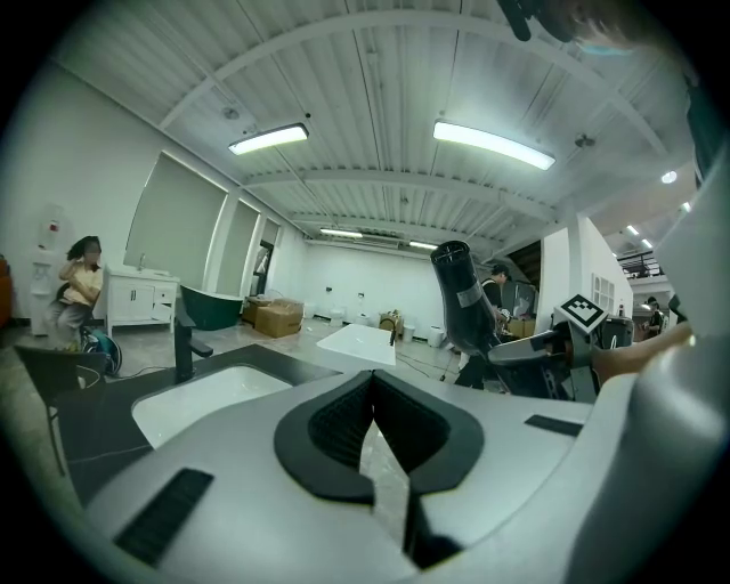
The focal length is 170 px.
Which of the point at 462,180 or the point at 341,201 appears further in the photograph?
the point at 341,201

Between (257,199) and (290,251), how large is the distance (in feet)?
5.967

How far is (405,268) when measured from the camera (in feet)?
15.868

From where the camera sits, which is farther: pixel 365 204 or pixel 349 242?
pixel 349 242

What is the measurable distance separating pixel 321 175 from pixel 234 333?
2.998m

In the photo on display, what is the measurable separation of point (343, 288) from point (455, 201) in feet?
12.127

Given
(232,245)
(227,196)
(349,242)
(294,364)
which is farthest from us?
(349,242)

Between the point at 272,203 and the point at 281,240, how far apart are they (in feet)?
3.858

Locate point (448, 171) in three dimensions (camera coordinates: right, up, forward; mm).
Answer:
(1075, 1560, 1915)

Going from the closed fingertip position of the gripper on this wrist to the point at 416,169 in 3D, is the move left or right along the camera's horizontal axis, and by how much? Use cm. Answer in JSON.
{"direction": "right", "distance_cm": 65.7}

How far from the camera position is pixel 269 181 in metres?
2.539

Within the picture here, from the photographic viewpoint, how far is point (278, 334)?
293.8 cm

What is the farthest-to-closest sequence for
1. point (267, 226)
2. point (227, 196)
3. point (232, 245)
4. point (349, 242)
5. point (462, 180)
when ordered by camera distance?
point (349, 242) > point (267, 226) > point (232, 245) > point (227, 196) > point (462, 180)

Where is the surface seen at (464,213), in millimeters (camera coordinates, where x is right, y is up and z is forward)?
(1801, 1391, 2821)

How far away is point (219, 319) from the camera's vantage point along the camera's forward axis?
7.802ft

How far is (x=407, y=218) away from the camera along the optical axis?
357.6 centimetres

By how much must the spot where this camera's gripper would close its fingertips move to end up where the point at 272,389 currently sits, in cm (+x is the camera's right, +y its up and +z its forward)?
(-34.4, -30.2, 39.3)

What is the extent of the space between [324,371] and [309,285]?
4961 millimetres

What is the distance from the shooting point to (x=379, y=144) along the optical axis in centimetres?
171.9

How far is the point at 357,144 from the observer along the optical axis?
1769mm

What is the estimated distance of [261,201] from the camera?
3.479 meters

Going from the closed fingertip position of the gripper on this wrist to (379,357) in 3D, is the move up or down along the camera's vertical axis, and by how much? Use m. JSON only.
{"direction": "down", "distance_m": 0.589}

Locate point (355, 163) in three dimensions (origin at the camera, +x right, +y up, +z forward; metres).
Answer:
(-0.188, 1.798, 2.157)

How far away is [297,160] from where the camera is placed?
7.101 feet

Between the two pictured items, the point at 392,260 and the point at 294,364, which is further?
the point at 392,260

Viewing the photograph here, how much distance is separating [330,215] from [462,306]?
419.2cm

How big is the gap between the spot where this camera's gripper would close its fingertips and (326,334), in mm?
4066
